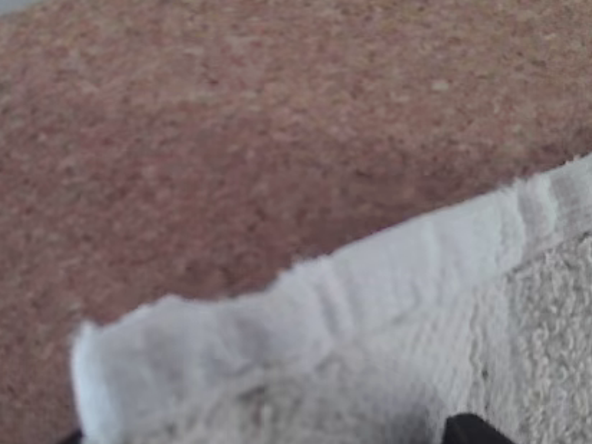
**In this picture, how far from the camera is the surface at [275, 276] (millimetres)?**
105 millimetres.

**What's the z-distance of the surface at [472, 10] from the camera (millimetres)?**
106 millimetres.

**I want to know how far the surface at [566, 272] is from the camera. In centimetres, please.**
11.8 centimetres.

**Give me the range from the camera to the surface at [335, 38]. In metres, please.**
0.104 metres.

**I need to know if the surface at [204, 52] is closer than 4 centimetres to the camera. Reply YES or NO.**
NO.

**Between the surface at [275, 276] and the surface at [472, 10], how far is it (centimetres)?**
4.6 centimetres.

